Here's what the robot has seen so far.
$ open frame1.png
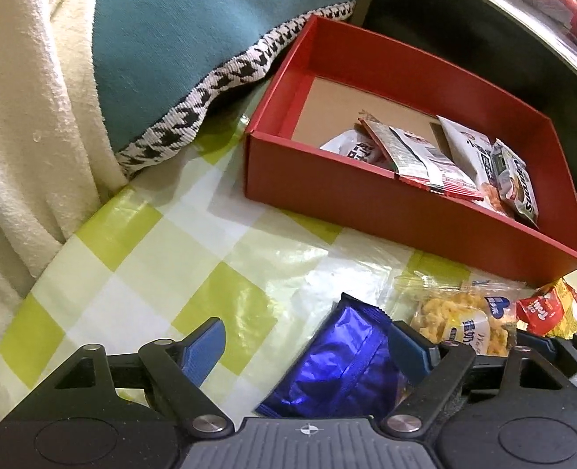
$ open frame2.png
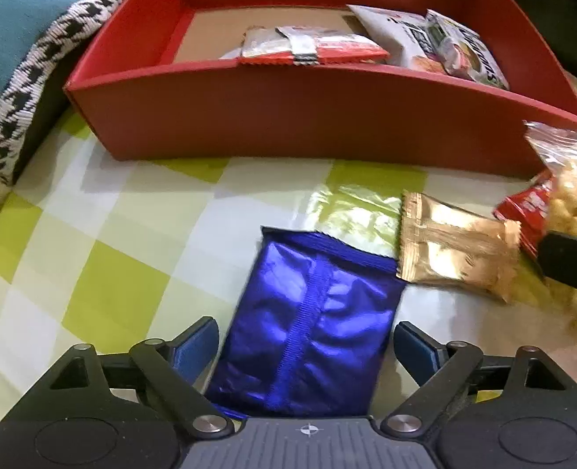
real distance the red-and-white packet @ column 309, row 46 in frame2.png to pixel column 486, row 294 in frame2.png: 15 cm.
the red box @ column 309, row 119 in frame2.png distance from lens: 15 cm.
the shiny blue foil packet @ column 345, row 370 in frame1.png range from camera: 19 cm.
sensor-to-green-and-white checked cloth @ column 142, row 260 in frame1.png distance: 21 cm.
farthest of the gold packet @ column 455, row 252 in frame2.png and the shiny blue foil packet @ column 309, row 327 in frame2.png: The gold packet.
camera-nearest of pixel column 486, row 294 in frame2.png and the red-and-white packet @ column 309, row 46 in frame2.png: The red-and-white packet @ column 309, row 46 in frame2.png.
